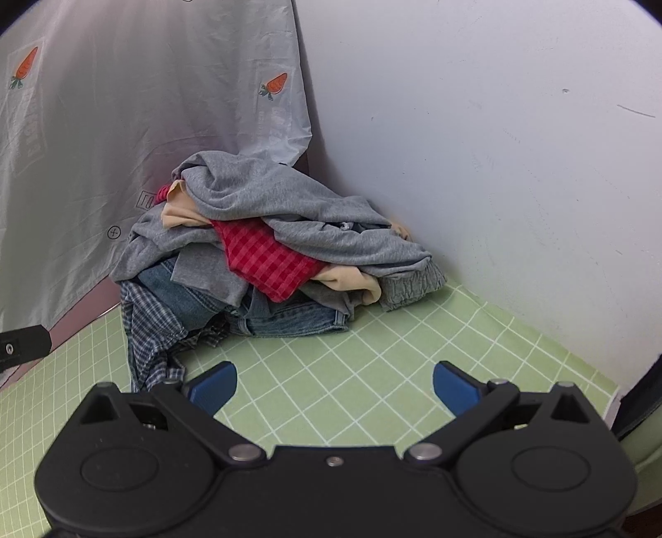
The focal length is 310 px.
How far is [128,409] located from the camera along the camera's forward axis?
67 mm

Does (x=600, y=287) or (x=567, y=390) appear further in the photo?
(x=600, y=287)

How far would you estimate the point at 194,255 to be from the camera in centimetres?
34.9

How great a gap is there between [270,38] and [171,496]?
608 millimetres

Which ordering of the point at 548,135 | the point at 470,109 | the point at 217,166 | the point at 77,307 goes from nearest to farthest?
1. the point at 548,135
2. the point at 470,109
3. the point at 217,166
4. the point at 77,307

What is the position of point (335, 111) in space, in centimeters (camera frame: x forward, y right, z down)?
(45.8, -0.4, -29.5)

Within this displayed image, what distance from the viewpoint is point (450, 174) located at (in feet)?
1.153

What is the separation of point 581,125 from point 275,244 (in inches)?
13.74

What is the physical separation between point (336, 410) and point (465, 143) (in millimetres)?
336

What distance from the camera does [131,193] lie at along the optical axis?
1.550 ft

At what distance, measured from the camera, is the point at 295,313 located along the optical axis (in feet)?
1.292

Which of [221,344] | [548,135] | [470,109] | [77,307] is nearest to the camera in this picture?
[548,135]

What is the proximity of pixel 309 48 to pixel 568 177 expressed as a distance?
444mm

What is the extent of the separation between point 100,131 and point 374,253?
505 millimetres

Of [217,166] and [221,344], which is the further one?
[221,344]

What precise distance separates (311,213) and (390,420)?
251 millimetres

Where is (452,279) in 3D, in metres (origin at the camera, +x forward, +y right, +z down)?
(0.443, 0.171, -0.015)

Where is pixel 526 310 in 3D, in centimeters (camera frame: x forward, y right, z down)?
(34.8, 24.3, 2.7)

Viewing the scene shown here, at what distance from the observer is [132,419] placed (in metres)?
0.063

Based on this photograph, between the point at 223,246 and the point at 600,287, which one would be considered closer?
the point at 600,287

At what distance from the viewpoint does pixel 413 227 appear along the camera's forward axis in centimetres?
46.0

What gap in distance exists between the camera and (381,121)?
39.3 cm

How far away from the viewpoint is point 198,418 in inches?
2.72
